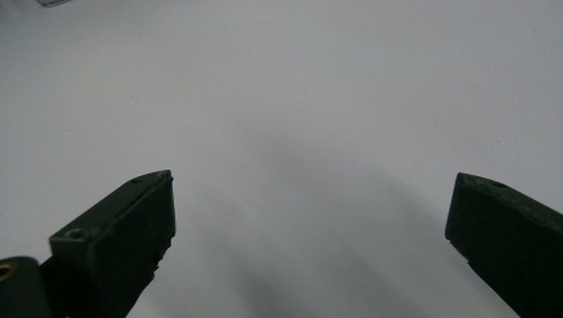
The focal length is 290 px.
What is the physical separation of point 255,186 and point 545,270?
112 millimetres

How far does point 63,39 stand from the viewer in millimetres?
233

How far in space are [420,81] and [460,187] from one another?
127 millimetres

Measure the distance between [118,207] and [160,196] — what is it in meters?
0.014

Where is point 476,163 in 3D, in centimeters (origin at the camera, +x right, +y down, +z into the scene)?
(10.2, 0.2, 15.1)

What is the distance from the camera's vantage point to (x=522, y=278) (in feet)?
0.219

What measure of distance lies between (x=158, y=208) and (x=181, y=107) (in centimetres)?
11.7

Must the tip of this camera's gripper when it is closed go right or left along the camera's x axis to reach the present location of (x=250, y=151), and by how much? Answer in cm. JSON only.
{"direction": "left", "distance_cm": 2.6}

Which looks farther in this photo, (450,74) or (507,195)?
(450,74)

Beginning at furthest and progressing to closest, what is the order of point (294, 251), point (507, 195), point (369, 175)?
point (369, 175) > point (294, 251) > point (507, 195)

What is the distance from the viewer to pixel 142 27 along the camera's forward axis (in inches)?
9.39

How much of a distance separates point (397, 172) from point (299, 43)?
4.97 inches

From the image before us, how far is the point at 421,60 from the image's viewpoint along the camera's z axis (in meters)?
0.201

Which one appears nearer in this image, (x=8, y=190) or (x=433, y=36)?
(x=8, y=190)

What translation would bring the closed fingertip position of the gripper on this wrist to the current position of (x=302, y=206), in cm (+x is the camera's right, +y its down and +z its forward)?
(0.1, 1.6, 2.8)

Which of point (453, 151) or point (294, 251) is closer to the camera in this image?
point (294, 251)

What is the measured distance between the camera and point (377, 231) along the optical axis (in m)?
0.132

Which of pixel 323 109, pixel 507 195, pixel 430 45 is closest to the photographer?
pixel 507 195

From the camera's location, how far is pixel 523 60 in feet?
0.646

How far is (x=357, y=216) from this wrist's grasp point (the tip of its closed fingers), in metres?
0.042

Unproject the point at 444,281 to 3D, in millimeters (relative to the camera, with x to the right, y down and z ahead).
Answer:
(67, 51, 118)

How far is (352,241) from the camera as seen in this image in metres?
0.129

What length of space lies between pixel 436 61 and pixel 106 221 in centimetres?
21.7

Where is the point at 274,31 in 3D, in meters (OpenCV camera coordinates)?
(-0.006, -0.102, 0.228)

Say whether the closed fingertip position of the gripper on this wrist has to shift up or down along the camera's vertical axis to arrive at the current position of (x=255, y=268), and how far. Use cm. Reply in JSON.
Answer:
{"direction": "down", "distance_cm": 4.1}

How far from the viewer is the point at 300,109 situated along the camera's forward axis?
7.00 inches

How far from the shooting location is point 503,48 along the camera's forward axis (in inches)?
8.09
